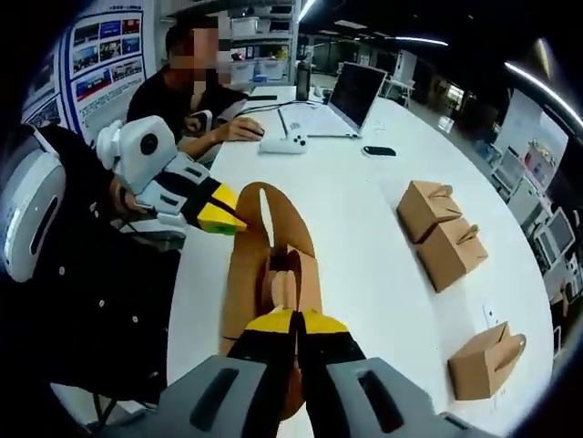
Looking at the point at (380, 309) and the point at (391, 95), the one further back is the point at (391, 95).
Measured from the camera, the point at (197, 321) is twenty-two centimetres away.
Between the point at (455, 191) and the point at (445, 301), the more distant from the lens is the point at (455, 191).
